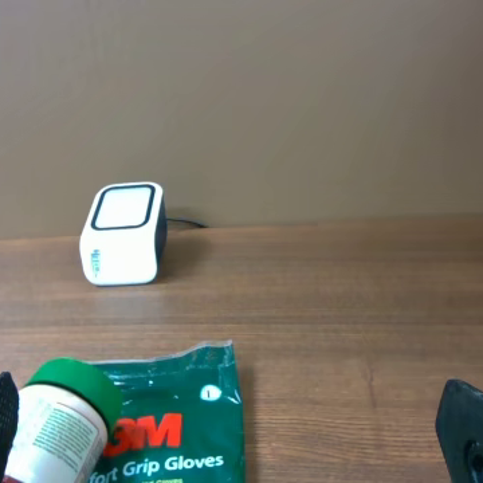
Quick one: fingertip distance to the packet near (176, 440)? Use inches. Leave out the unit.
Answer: 8.8
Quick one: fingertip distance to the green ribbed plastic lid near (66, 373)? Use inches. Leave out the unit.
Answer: 8.7
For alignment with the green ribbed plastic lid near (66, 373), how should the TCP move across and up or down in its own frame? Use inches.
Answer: left: 4.2; down: 4.9
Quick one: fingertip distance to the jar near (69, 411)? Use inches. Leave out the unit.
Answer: 8.2
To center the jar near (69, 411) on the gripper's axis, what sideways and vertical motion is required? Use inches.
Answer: left: 3.9; down: 5.3
